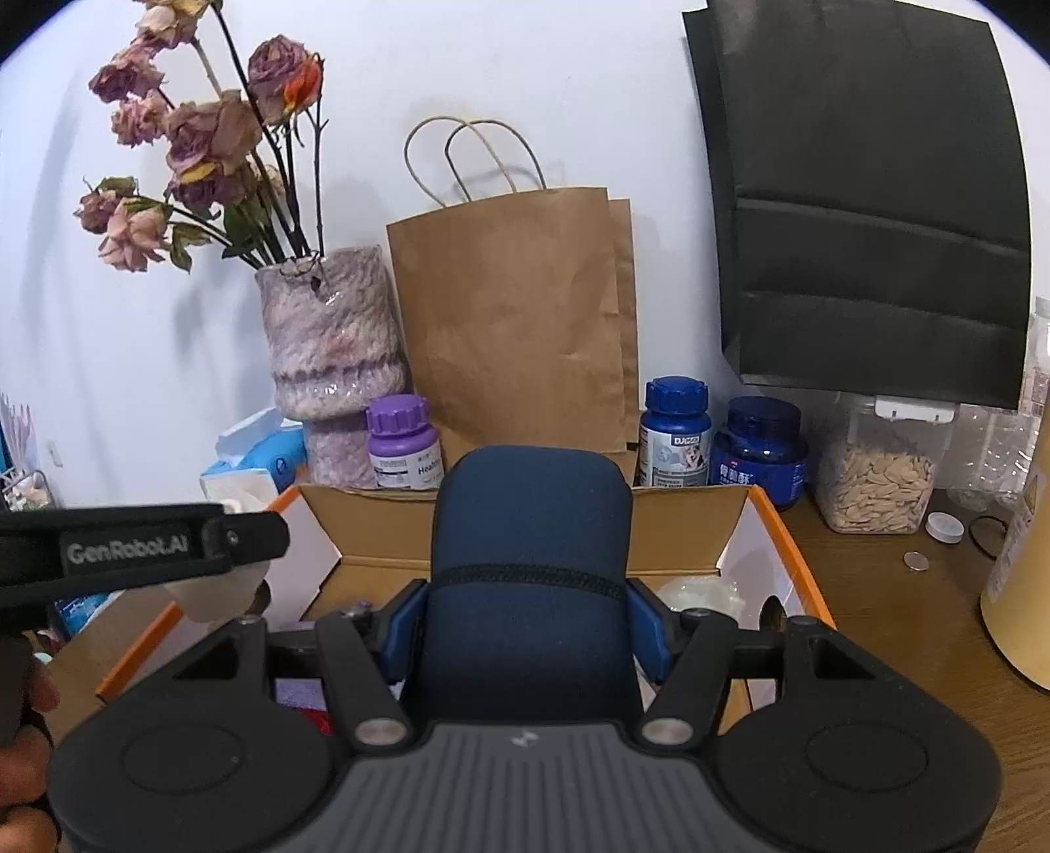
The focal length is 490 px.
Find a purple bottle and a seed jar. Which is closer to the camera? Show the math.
Purple bottle: pixel (402, 447), depth ~ 39.8 cm
Seed jar: pixel (880, 473), depth ~ 30.9 cm
Depths: 30.9 < 39.8
Closer to the camera: seed jar
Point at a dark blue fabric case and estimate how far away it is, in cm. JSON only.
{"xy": [529, 525], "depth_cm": 13.4}
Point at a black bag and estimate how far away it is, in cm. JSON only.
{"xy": [867, 210], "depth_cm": 23.1}
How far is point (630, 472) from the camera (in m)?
0.413
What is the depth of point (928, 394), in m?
0.259
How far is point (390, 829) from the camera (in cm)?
3.9
